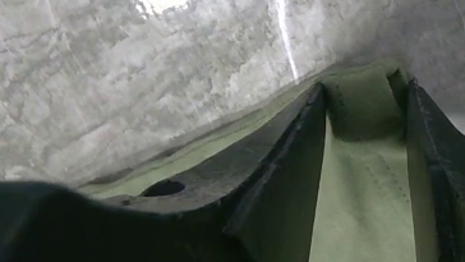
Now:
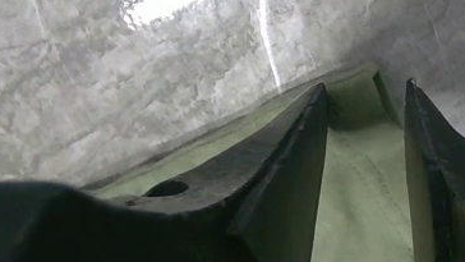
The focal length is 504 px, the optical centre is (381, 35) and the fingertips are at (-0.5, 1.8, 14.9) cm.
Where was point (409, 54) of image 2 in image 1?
[436, 49]
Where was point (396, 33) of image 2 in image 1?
[423, 27]
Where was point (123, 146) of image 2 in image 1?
[134, 140]
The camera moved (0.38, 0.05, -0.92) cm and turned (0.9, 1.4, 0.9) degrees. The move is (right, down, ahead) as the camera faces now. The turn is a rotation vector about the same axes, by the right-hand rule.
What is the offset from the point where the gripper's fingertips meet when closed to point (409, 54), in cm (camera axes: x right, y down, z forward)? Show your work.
Same point in image 1: (436, 49)
Lens distortion: small
Without the rotation = (436, 49) rotated by (-0.9, -1.4, -0.9) degrees = (424, 56)
Disparity in x = 424 - 409 = 15 px
Pixels from centre = 424 - 381 = 43 px
Depth = (focal length · move right - pixels from centre · move ahead) / disparity = (504 · 0.38 - 43 · (-0.92)) / 15 = (191.52 - (-39.56)) / 15 = 231.08 / 15 = 15.4 cm
Right of the camera = (x - centre x) · depth / focal length = (409 - 381) · 15.4 / 504 = 0.9 cm
Down from the camera = (y - centre y) · depth / focal length = (54 - 35) · 15.4 / 504 = 0.6 cm
From the fingertips = (right, down, depth) - fingertips = (0.9, 0.6, 15.4) - (-0.5, 1.8, 14.9) = (1.4, -1.2, 0.5) cm
If I closed now, would that point be between the fingertips? maybe
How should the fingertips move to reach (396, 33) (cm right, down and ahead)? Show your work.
Same point in image 1: (423, 27)
Lens distortion: small
Without the rotation = (423, 27) rotated by (-0.9, -1.4, -0.9) degrees = (411, 34)
Disparity in x = 411 - 396 = 15 px
Pixels from centre = 411 - 381 = 30 px
Depth = (focal length · move right - pixels from centre · move ahead) / disparity = (504 · 0.38 - 30 · (-0.92)) / 15 = (191.52 - (-27.6)) / 15 = 219.12 / 15 = 14.6 cm
Right of the camera = (x - centre x) · depth / focal length = (396 - 381) · 14.6 / 504 = 0.4 cm
Down from the camera = (y - centre y) · depth / focal length = (33 - 35) · 14.6 / 504 = -0.1 cm
From the fingertips = (right, down, depth) - fingertips = (0.4, -0.1, 14.6) - (-0.5, 1.8, 14.9) = (0.9, -1.9, -0.3) cm
If I closed now, would that point be between the fingertips? maybe
